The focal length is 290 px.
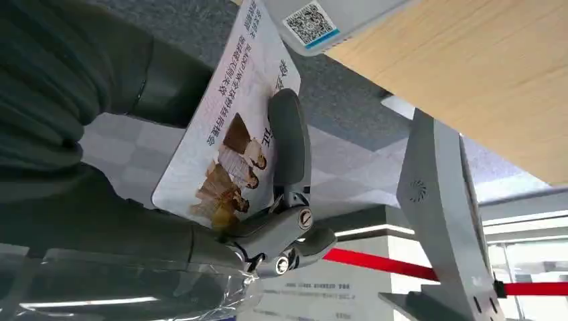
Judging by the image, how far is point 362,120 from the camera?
1632mm

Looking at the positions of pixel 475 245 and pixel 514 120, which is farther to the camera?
pixel 475 245

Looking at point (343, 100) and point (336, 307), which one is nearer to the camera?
point (343, 100)

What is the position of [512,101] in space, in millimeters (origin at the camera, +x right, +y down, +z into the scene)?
(203, -55, 255)

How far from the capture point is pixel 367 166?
2.25 metres

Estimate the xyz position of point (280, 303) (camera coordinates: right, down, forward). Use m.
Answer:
(-0.058, 1.934, 3.938)

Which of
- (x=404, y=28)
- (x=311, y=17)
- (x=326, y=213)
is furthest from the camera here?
(x=326, y=213)

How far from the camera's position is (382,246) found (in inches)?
120.37

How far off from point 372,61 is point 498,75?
0.10m

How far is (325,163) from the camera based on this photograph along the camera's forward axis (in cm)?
221.5

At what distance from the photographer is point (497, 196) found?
9.046 ft

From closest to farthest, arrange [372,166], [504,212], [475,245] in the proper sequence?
1. [475,245]
2. [372,166]
3. [504,212]

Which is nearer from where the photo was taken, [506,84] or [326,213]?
[506,84]

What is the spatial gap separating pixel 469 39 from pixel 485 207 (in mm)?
3429

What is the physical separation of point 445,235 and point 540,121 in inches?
33.93

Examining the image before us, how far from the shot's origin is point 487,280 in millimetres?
1044

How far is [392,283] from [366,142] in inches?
66.08

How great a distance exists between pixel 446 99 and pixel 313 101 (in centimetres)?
126.1

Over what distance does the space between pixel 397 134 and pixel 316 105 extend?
0.58 meters

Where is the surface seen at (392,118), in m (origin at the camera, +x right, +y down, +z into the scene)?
(0.593, -0.243, 1.595)

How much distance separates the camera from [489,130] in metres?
0.30

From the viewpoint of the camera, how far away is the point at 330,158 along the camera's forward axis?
2126mm

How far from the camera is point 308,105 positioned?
1.53m
